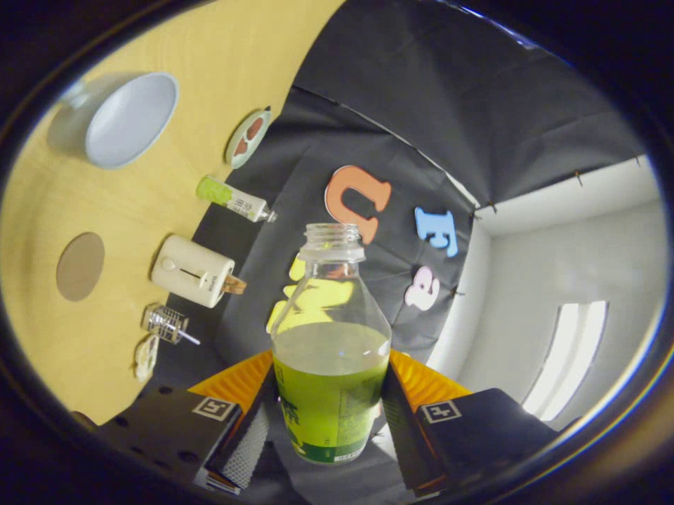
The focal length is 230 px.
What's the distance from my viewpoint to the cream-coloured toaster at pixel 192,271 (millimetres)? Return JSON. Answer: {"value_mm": 389}
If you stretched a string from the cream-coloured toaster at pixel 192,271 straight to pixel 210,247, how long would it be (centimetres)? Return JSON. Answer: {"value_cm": 30.4}
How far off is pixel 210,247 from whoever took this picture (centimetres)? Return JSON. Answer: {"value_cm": 66.0}
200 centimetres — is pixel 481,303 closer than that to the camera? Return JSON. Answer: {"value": true}
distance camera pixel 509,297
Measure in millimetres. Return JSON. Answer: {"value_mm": 1340}
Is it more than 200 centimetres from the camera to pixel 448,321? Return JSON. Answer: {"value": false}
